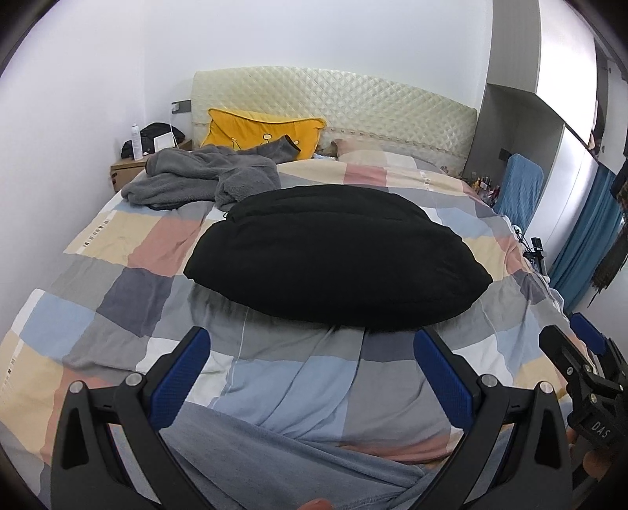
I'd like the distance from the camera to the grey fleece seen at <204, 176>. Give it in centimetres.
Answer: approx. 74.7 cm
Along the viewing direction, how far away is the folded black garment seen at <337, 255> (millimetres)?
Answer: approx. 361 mm
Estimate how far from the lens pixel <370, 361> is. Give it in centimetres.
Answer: approx. 36.3 cm
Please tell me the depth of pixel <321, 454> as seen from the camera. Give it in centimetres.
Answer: approx. 23.3 cm
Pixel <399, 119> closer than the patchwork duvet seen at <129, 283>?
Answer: no
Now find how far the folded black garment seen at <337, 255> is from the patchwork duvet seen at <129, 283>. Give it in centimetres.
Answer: approx. 46.7 cm
